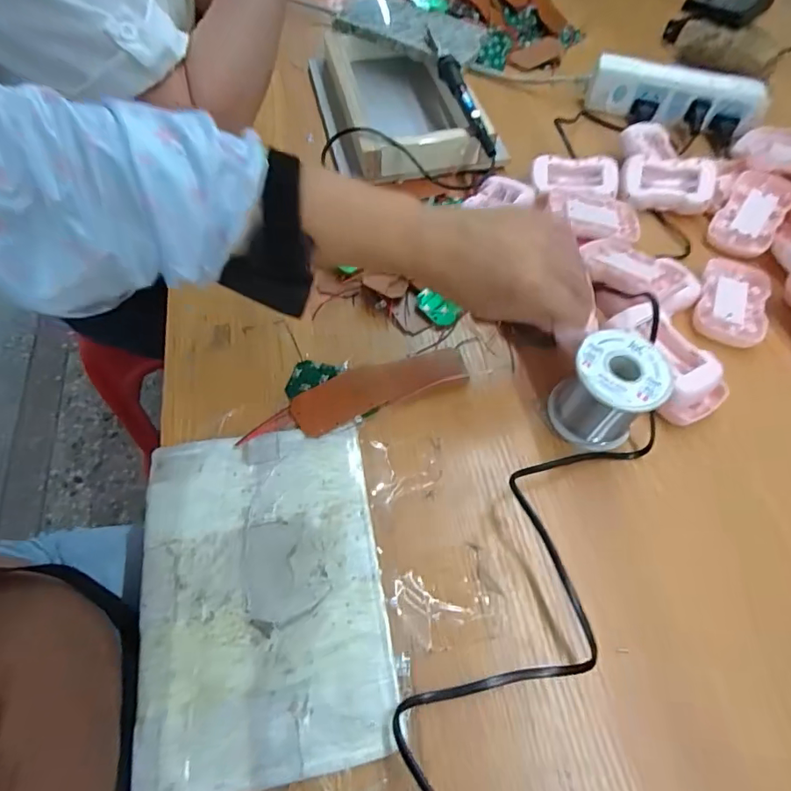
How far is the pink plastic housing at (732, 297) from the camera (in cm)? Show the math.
Endpoints: (731, 259), (732, 347)
True span ≈ 7.7 cm
Span in pixels = sqrt((732 - 731)^2 + (347 - 259)^2) = 88 px
Focal length ≈ 500 px
Depth = focal length * true span / span in pixels = 500 * 7.7 / 88 = 43.8 cm
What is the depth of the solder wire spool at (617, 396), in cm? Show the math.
Endpoints: (644, 338), (577, 447)
True span ≈ 9.1 cm
Span in pixels = sqrt((644 - 577)^2 + (447 - 338)^2) = 128 px
Depth = focal length * true span / span in pixels = 500 * 9.1 / 128 = 35.5 cm
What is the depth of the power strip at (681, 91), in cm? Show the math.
Endpoints: (588, 81), (766, 112)
True span ≈ 20.7 cm
Span in pixels = sqrt((766 - 588)^2 + (112 - 81)^2) = 181 px
Depth = focal length * true span / span in pixels = 500 * 20.7 / 181 = 57.2 cm
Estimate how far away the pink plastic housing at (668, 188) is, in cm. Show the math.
Endpoints: (620, 182), (716, 188)
True span ≈ 9.6 cm
Span in pixels = sqrt((716 - 620)^2 + (188 - 182)^2) = 96 px
Depth = focal length * true span / span in pixels = 500 * 9.6 / 96 = 50.0 cm
